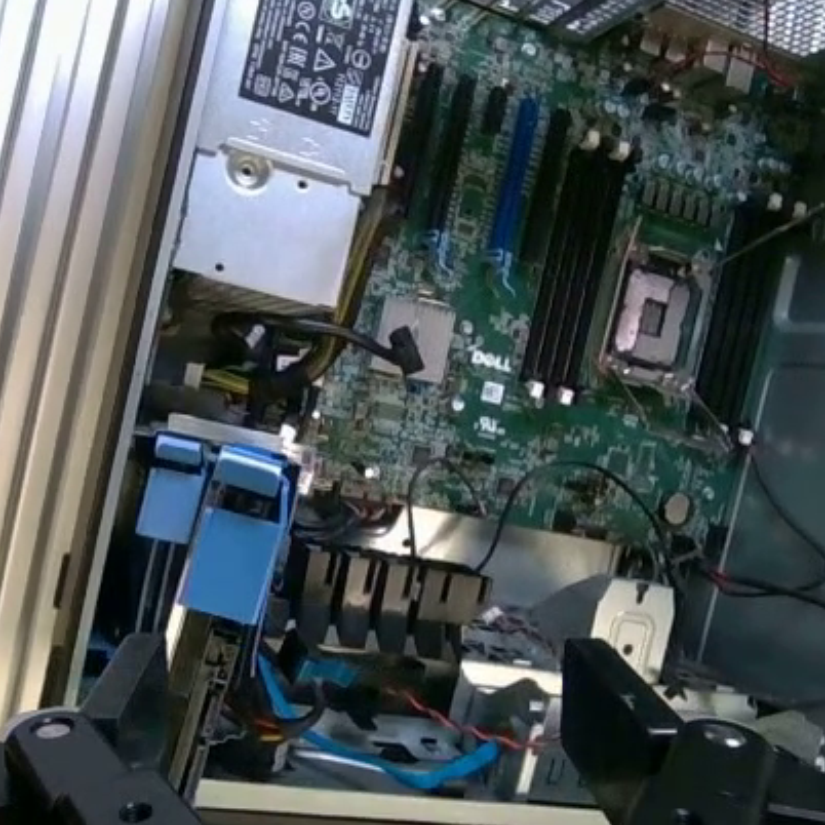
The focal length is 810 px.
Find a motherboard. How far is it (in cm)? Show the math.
Location: (590, 189)
Edges: (518, 478), (612, 38)
Span in pixels = sqrt((612 - 518)^2 + (478 - 38)^2) = 450 px
Actual span: about 27.2 cm
Depth = focal length * actual span / span in pixels = 810 * 27.2 / 450 = 49.0 cm
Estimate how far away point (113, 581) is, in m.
0.331
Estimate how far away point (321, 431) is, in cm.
46.4
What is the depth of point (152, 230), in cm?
28.2
